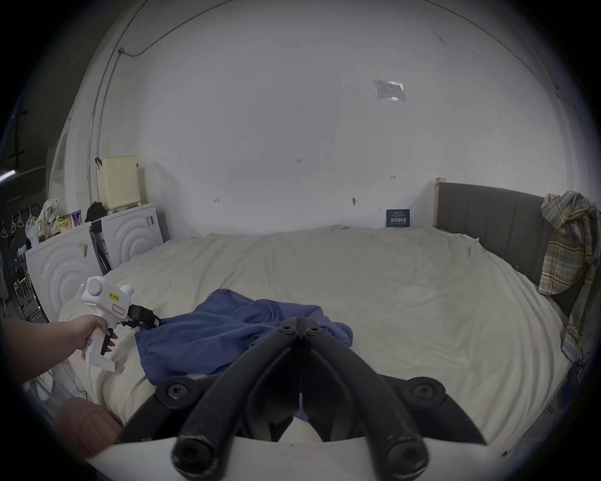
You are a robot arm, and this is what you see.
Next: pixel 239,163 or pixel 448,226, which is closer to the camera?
pixel 448,226
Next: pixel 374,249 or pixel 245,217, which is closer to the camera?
pixel 374,249
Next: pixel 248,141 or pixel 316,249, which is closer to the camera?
pixel 316,249
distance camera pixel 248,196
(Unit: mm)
1186
